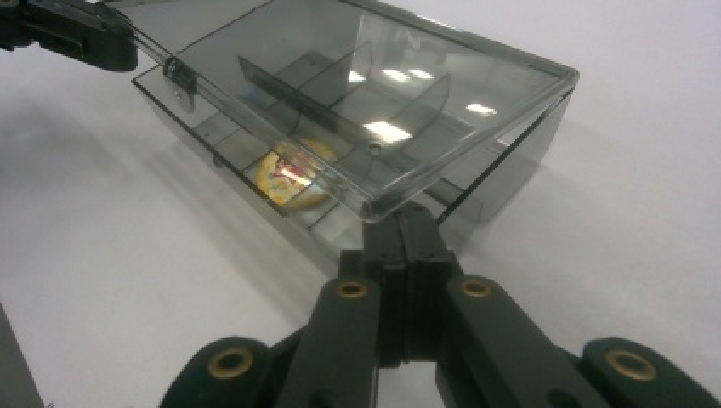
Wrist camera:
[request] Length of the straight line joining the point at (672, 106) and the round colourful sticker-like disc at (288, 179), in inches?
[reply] 8.3 inches.
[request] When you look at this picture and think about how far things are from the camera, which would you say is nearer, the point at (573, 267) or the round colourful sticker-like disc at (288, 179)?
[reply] The point at (573, 267).
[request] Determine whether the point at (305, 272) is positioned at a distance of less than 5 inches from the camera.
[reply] No.
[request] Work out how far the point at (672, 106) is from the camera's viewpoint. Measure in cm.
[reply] 20.0 centimeters.
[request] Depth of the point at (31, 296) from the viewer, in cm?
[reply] 17.5 centimeters.
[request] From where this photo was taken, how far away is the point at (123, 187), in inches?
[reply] 8.4 inches.
